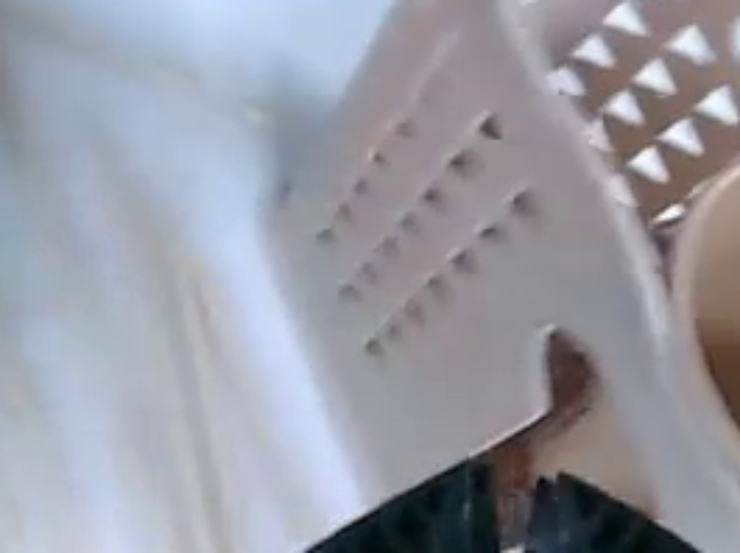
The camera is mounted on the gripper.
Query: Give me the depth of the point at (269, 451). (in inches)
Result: That's 12.8 in.
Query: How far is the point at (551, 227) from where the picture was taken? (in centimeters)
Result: 22.3 cm or so.
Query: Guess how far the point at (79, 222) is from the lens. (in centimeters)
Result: About 33.1 cm from the camera.
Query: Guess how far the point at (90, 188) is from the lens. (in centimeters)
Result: Its depth is about 33.5 cm.
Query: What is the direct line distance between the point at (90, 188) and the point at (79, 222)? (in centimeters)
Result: Just about 0.9 cm.
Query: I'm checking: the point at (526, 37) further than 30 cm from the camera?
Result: no
